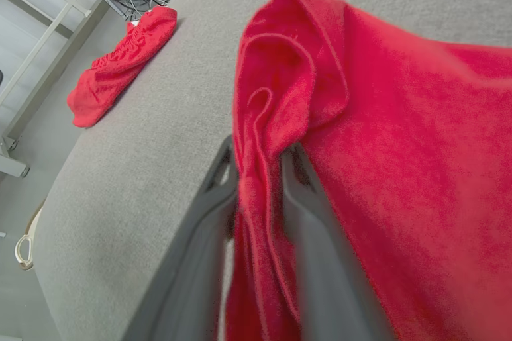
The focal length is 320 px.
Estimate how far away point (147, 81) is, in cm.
39.8
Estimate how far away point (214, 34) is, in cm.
35.1
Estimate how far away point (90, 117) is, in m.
0.439
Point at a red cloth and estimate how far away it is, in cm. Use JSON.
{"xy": [114, 71], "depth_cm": 41.8}
